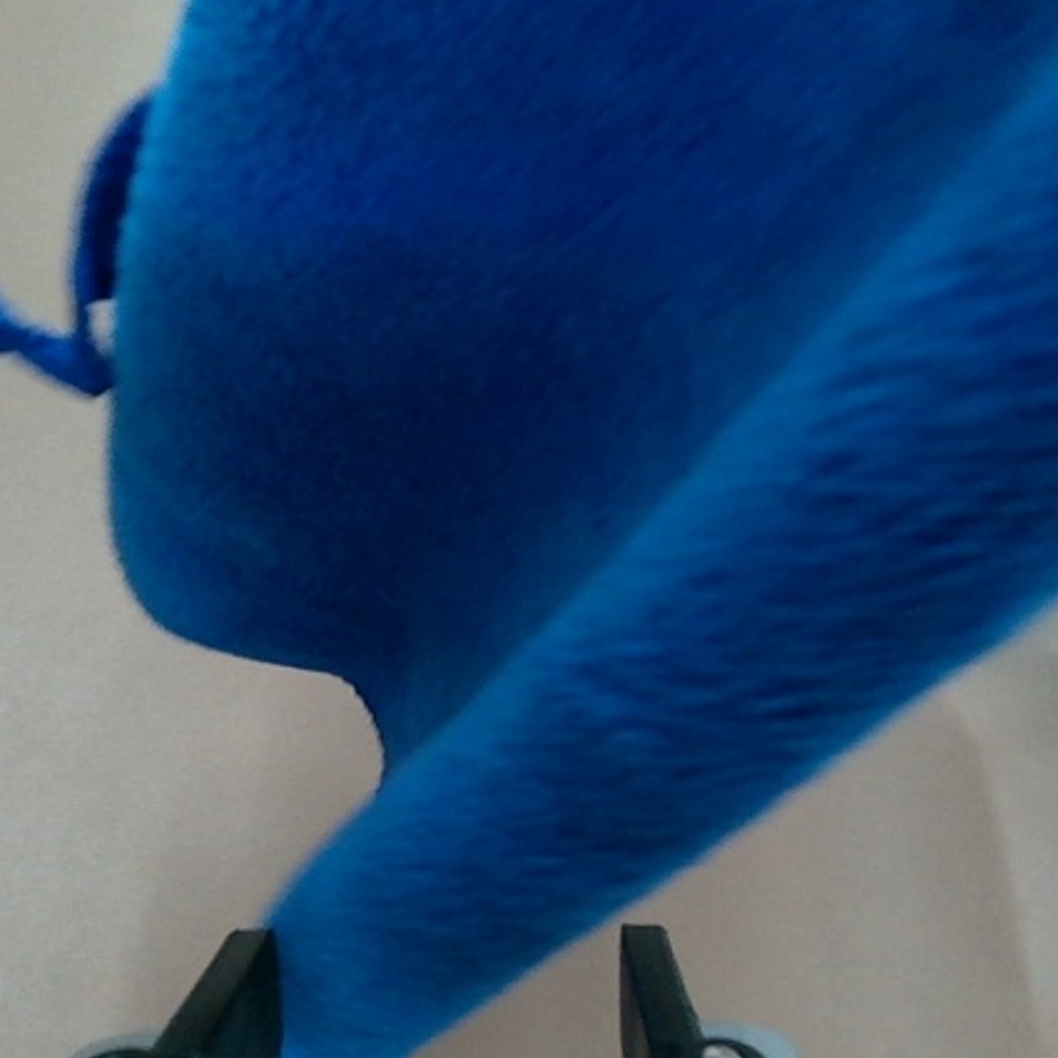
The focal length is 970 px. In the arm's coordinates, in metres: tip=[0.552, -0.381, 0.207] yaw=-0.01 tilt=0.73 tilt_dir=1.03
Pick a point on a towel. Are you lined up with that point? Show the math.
Towel: at (703, 476)
Spot straight below the gripper: (450, 973)
Error right in the picture ~ -0.011 m (measured in the arm's xy plane; from this camera angle, the point appears right of the landing spot)
Error up in the picture ~ 0.029 m
Picture right, in the arm's axes = (cos(yaw), sin(yaw)) = (cos(-0.01), sin(-0.01)) = (1.000, -0.010)
Picture up, in the arm's axes = (-sin(yaw), cos(yaw)) = (0.010, 1.000)
Move = error right * picture right + error up * picture up = -0.011 * (1.000, -0.010) + 0.029 * (0.010, 1.000) = (-0.011, 0.029) m
New position = tip + move = (0.552, -0.381) + (-0.011, 0.029) = (0.541, -0.352) m
Distance to move = sqrt((-0.011)**2 + 0.029**2) = 0.031 m
Lined up (within 0.02 m)? 0.031 >= 0.02, so no
